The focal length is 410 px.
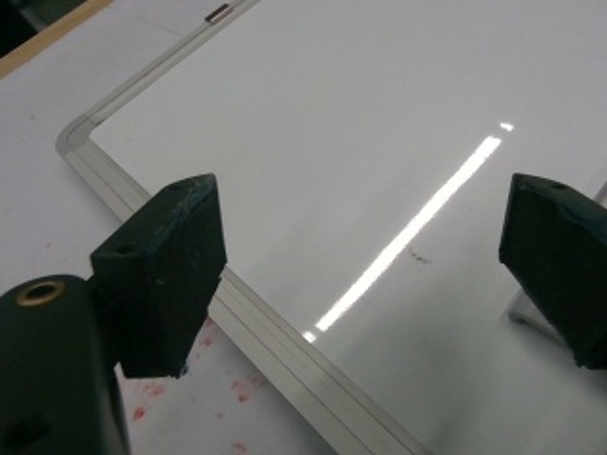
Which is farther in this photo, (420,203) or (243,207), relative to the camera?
(243,207)

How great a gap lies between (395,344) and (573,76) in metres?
0.135

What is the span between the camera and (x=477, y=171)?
15.2 centimetres

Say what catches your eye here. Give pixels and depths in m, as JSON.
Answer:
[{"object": "board", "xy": [365, 114], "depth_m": 0.188}]

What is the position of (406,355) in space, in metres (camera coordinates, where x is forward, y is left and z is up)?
(0.124, -0.032, -0.039)

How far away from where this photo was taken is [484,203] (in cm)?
14.4

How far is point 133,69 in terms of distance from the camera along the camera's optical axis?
291 mm

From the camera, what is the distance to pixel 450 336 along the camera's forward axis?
4.83 inches

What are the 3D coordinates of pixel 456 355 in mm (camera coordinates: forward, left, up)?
(119, -46, -38)

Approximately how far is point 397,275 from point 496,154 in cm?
6.4

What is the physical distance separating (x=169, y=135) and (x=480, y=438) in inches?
7.69

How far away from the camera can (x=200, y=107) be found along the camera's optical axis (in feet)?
0.752

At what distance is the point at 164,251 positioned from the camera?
3.22 inches

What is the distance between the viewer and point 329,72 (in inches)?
8.37

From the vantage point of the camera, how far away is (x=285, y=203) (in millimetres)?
173

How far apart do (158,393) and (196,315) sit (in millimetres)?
74

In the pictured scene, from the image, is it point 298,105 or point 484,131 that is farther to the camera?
point 298,105

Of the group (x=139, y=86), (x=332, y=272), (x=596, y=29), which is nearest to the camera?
(x=332, y=272)
